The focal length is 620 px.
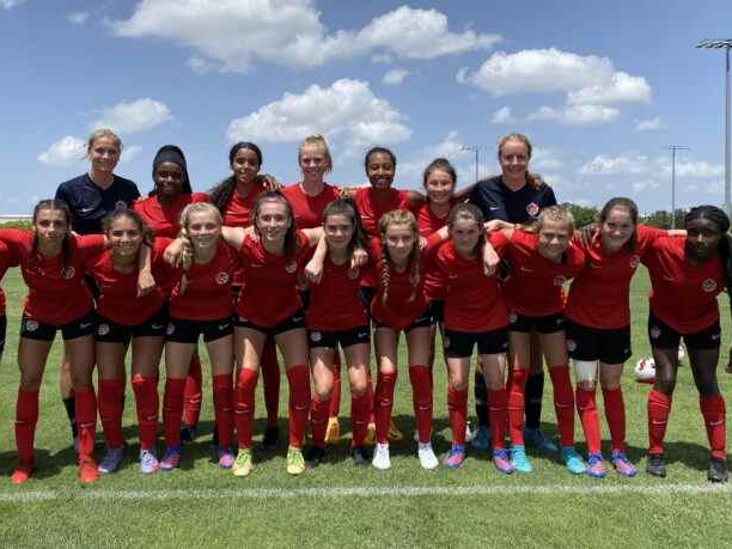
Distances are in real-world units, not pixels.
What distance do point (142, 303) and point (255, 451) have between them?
1.29 m

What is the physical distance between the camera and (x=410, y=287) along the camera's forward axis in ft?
12.8

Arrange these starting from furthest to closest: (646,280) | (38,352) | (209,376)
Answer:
(646,280), (209,376), (38,352)

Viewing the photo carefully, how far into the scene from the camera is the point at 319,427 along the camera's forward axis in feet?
13.3

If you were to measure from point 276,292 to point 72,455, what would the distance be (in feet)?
5.94

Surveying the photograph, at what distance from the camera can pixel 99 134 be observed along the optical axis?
4.15 metres

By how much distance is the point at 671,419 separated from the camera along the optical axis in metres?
4.98

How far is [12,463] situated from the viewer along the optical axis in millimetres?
3958

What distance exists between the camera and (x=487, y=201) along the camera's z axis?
4426 mm

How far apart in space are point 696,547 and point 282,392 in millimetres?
3750

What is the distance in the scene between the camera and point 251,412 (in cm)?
390

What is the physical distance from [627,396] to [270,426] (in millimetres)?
3263

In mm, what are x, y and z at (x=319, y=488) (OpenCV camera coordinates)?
(-266, 1229, 3559)

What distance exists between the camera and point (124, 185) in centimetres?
438

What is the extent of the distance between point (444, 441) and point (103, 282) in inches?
101

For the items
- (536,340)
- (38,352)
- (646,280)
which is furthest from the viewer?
(646,280)

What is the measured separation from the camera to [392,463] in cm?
400

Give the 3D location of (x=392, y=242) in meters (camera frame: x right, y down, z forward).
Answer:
(0.16, -0.20, 3.78)

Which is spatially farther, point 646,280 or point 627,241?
point 646,280

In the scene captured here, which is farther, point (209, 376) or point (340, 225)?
point (209, 376)

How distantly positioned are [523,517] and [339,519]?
947mm

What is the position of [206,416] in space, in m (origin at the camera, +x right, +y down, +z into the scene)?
(-1.34, 1.19, 5.13)
